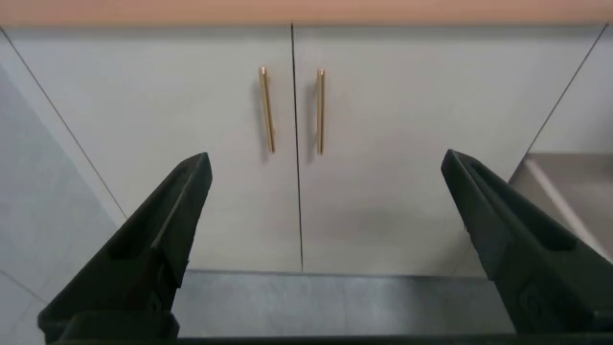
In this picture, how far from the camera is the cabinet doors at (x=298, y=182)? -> 59.5cm.
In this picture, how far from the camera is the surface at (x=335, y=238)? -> 71.2cm.
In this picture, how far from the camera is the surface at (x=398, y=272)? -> 80.7cm.
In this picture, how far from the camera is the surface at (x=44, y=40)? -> 44.1cm.
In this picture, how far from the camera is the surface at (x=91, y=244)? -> 65.0cm.
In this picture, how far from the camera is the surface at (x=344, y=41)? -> 40.8cm.
